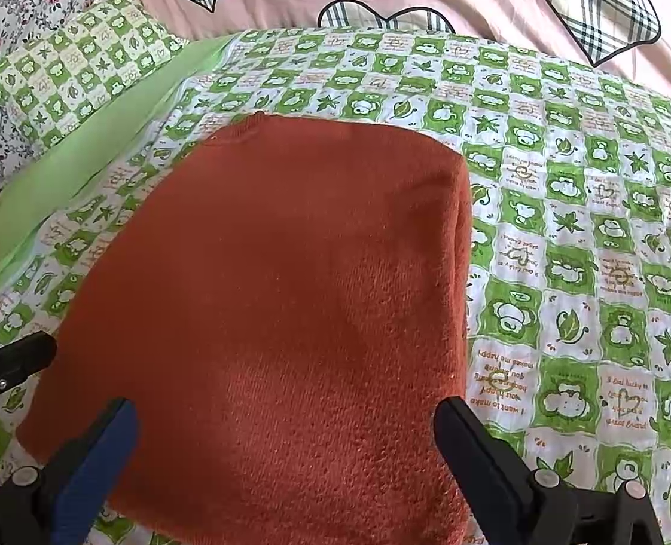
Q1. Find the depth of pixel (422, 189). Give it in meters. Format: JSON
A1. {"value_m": 0.213}

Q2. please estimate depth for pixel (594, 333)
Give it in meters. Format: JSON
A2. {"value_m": 0.183}

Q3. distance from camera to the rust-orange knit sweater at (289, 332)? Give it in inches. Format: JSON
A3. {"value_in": 6.5}

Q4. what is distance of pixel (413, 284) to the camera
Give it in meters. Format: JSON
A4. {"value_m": 0.173}

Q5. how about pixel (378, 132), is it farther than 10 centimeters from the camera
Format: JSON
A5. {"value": true}

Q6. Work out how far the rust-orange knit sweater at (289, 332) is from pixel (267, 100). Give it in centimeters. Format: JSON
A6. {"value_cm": 31.4}

